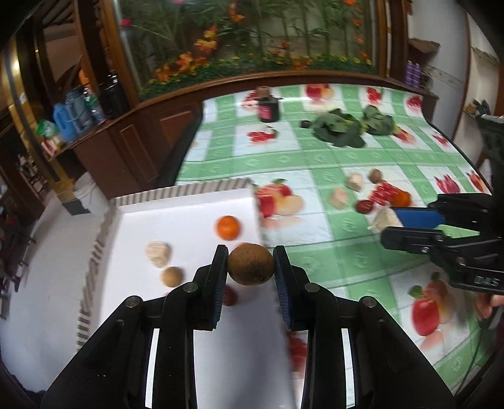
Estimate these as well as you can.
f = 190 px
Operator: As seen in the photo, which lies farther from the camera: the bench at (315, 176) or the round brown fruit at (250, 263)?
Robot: The bench
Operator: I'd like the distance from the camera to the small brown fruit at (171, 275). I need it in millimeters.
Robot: 190 mm
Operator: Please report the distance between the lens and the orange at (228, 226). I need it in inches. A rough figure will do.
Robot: 9 in
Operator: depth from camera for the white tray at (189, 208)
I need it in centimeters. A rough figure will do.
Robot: 28 cm
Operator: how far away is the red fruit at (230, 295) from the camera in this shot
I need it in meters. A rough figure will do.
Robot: 0.18 m
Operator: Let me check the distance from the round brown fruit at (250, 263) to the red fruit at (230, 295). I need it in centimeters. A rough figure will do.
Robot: 10 cm
